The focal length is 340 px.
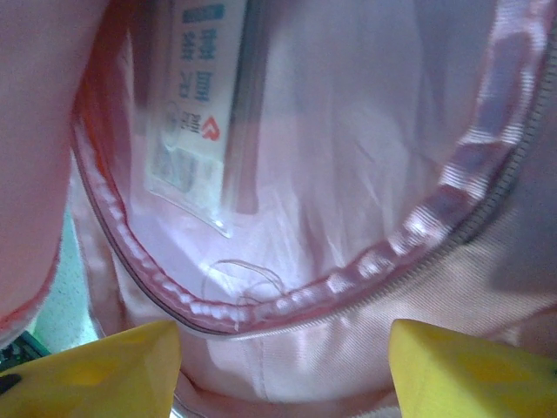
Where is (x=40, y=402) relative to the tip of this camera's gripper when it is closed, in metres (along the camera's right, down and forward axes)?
(-0.043, -0.001, -0.034)

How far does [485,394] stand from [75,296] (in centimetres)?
40.3

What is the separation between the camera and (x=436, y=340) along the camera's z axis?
0.076 meters

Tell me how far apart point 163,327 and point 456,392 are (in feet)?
0.218

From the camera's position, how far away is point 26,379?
6.3cm

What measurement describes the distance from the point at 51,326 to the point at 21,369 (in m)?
0.420

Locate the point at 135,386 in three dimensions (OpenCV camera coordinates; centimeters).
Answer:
(-2.9, 3.5, 6.8)

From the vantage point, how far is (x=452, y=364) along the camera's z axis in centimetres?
6.6

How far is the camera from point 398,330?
8.7 centimetres

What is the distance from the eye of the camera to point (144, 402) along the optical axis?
0.237ft

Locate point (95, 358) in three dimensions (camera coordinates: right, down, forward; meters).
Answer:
(-0.039, 0.031, 0.072)

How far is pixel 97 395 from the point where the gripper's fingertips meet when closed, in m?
0.048

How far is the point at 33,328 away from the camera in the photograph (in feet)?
1.447

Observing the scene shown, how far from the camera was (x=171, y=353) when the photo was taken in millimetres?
88

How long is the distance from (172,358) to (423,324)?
0.066 m

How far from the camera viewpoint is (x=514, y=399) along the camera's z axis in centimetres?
5.7

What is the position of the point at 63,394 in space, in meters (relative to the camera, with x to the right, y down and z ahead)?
(-0.038, 0.032, 0.059)

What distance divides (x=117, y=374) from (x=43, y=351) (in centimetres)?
47.5

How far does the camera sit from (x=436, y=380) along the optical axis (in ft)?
0.219
